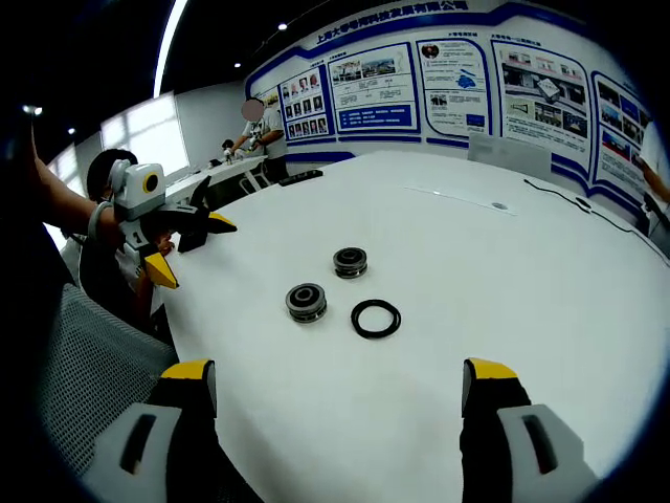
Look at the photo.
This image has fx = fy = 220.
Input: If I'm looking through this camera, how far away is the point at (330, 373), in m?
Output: 0.165 m
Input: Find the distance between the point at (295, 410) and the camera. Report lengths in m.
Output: 0.139 m
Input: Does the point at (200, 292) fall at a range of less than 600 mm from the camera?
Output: yep
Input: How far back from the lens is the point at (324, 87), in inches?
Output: 91.9 in
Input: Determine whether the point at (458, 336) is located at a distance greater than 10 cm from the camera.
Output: yep
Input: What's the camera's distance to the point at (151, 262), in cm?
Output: 17.0 cm
